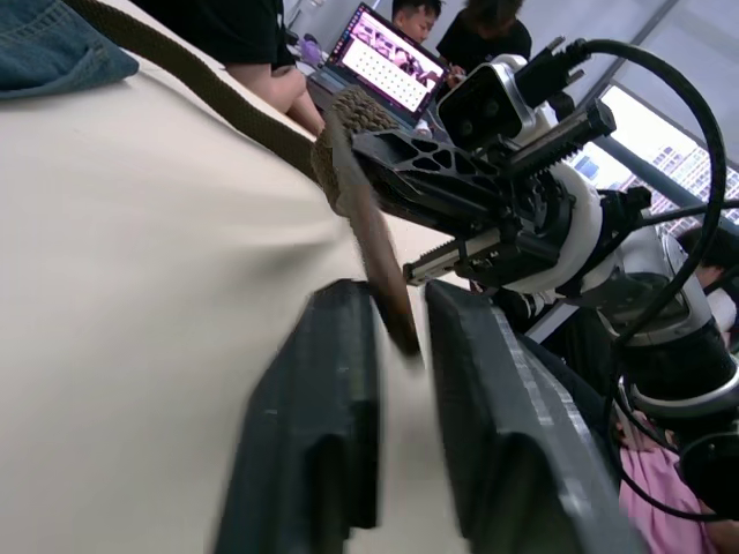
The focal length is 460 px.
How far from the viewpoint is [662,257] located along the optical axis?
0.223 m

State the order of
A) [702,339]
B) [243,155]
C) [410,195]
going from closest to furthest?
1. [410,195]
2. [702,339]
3. [243,155]

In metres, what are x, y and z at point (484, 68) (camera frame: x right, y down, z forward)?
(0.055, -0.098, 0.212)

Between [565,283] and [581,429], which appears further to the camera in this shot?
[565,283]

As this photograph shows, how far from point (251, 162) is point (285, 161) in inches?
1.73

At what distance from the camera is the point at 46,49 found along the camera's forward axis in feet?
0.854

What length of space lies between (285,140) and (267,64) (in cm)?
63.4

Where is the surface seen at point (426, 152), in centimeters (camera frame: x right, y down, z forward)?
(2.2, -4.6, 17.1)

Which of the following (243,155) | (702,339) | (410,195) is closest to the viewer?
(410,195)

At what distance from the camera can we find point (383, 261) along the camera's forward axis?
8.5cm

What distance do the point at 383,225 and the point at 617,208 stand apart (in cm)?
16.8

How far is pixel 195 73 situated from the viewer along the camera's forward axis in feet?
1.158

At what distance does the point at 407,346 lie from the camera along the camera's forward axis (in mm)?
81

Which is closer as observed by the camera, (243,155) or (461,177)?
(461,177)

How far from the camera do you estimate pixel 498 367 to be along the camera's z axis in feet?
0.210

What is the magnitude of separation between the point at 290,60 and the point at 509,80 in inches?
33.22

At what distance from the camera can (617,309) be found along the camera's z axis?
24.1cm

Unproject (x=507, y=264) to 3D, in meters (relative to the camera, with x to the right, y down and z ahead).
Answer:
(0.060, -0.005, 0.197)

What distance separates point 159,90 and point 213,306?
232 mm

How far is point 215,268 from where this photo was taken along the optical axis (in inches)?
8.52

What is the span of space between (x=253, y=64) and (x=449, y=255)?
0.846 metres

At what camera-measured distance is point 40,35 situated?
0.876 feet

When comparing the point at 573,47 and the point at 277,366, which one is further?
the point at 573,47
